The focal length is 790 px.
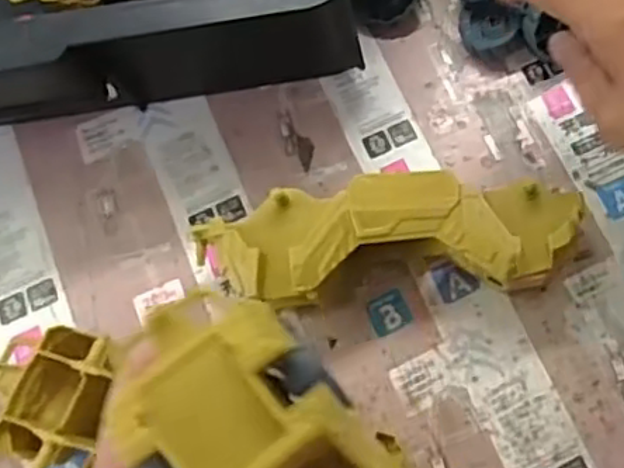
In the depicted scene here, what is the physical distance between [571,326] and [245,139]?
0.20 metres

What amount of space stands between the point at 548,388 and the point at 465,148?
0.425 ft

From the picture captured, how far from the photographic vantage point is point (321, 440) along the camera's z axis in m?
0.24

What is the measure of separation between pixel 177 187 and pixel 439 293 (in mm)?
146

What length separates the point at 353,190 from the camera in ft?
1.17

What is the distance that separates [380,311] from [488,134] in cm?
10.8

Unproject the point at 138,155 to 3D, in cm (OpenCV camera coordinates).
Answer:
(-8.4, -4.3, 44.9)

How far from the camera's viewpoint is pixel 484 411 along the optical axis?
1.222ft

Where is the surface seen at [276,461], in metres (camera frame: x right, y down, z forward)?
(-0.007, 0.061, 0.233)

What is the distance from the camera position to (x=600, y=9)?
0.893ft

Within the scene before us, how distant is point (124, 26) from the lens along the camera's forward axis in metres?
0.35

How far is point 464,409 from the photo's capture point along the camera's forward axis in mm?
375

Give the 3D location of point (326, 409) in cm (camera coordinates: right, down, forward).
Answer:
(0.7, 5.0, 24.0)

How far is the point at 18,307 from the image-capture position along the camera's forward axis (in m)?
0.44

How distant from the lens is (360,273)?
15.88 inches

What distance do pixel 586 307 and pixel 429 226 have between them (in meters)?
0.09

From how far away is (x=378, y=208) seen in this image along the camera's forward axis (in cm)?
35.4
